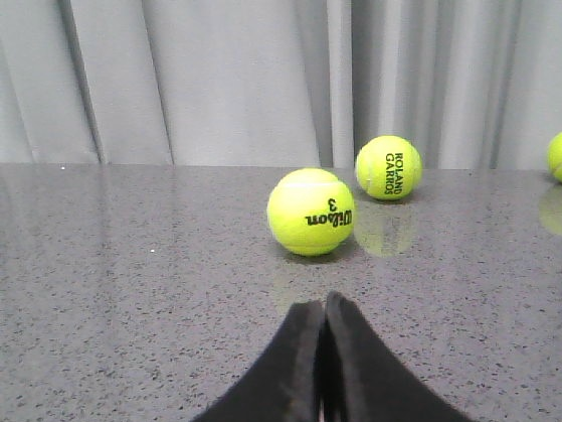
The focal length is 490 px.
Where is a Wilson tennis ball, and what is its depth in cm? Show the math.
Location: (312, 206)
Opposite edges: (266, 212), (353, 212)
Apparent size = 353 − 266 = 87 px
Actual size ≈ 6.5 cm
Depth = focal length × actual size / apparent size = 490 × 6.5 / 87 = 36.6 cm
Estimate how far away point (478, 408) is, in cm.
23.2
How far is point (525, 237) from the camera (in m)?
0.428
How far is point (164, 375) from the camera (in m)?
0.256
